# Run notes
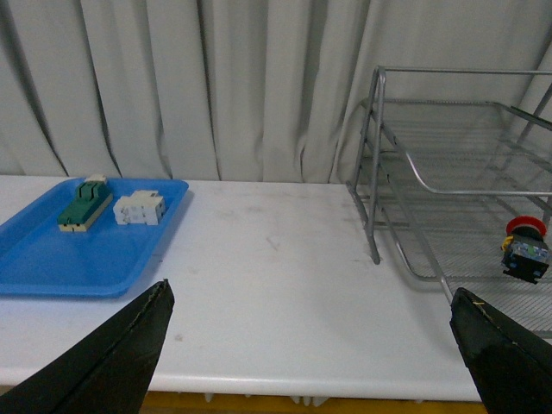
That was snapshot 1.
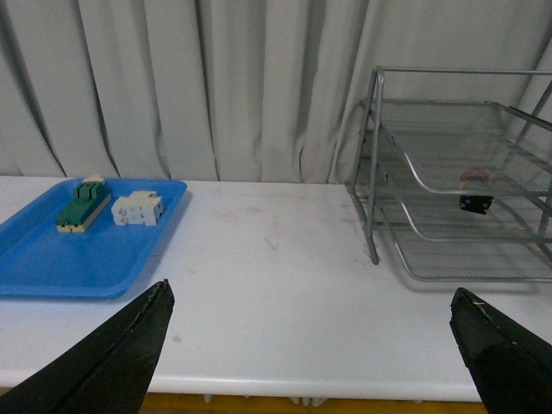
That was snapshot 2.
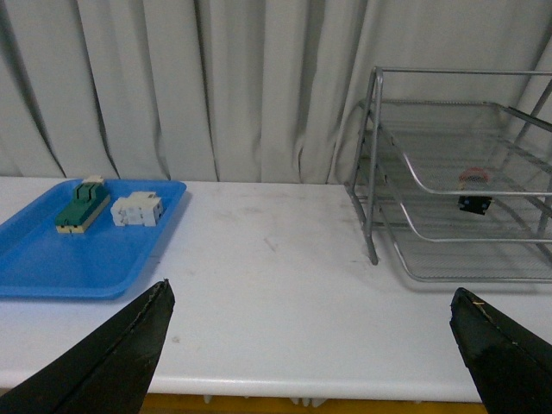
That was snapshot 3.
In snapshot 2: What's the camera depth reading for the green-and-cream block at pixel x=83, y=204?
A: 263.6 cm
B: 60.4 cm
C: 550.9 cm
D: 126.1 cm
B
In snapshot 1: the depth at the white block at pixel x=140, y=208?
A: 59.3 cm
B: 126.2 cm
A
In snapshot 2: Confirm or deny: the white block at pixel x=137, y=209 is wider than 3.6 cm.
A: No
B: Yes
B
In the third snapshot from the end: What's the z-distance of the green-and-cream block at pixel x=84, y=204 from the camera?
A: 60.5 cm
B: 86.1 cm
A
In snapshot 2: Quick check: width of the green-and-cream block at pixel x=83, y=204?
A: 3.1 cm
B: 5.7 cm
B
